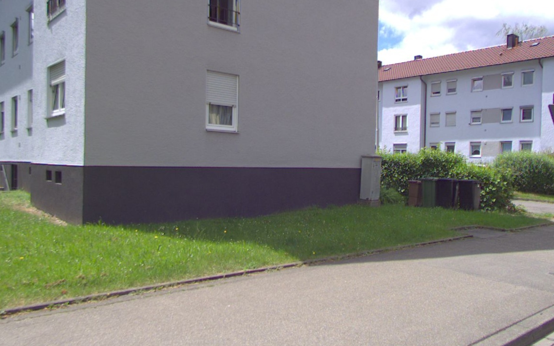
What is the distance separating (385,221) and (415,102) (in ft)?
113

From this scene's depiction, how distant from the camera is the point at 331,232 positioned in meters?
8.83

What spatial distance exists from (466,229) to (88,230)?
7.70m

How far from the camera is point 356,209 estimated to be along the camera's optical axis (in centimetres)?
1325

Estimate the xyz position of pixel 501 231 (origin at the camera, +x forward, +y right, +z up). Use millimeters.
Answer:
(10458, 4894, -1244)

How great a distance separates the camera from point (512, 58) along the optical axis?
1427 inches

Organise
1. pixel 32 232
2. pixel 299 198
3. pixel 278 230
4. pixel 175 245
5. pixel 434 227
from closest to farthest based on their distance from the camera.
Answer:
pixel 175 245 < pixel 32 232 < pixel 278 230 < pixel 434 227 < pixel 299 198

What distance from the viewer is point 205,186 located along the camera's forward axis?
1135cm

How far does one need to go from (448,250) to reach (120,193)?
653 centimetres

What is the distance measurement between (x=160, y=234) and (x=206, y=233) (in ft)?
2.93

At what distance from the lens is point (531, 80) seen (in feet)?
119

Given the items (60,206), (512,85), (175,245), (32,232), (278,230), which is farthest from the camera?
(512,85)

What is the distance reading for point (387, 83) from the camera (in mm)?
45262

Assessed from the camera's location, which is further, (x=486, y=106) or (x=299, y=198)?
(x=486, y=106)

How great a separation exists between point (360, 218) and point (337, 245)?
417 cm

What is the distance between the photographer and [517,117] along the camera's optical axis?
3697 cm

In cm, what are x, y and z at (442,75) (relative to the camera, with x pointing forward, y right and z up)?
(4171, 1438, 824)

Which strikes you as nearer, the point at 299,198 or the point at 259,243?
the point at 259,243

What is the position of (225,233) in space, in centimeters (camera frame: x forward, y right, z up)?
(883, -96, -109)

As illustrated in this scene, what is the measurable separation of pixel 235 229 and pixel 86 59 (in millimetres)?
4459

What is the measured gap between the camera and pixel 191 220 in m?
10.3

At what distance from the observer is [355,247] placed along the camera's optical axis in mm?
7556

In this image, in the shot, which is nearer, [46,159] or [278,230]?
[278,230]
